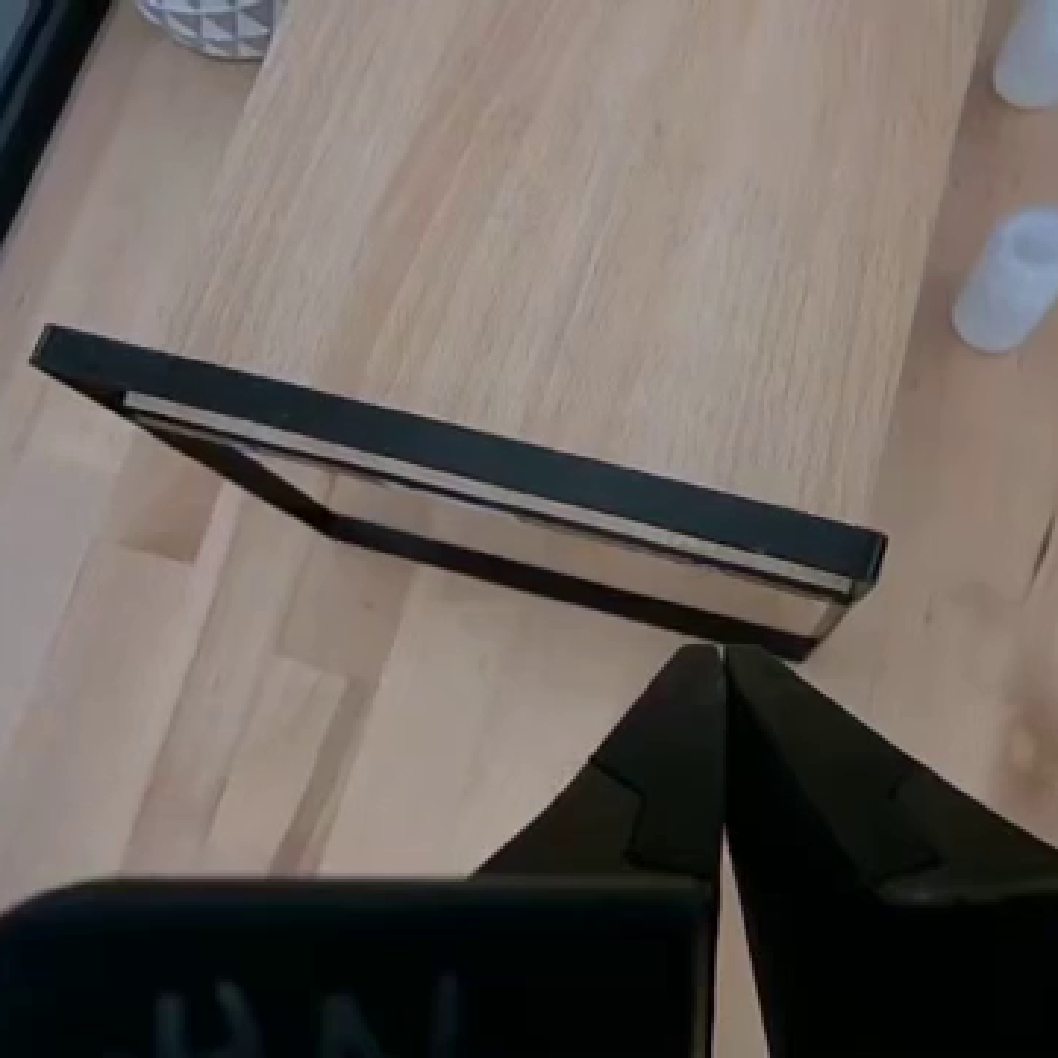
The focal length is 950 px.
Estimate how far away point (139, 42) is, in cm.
45.3
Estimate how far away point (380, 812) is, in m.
0.366
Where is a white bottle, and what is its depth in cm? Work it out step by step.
Position in the image: (1021, 274)
Edges: (983, 255), (1053, 302)
Span in pixels = √((1053 - 983)² + (302 - 255)²) = 84 px
Actual span ≈ 3.1 cm
Distance = focal length · actual span / span in pixels = 950 · 3.1 / 84 = 35.1 cm
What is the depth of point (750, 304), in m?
0.244
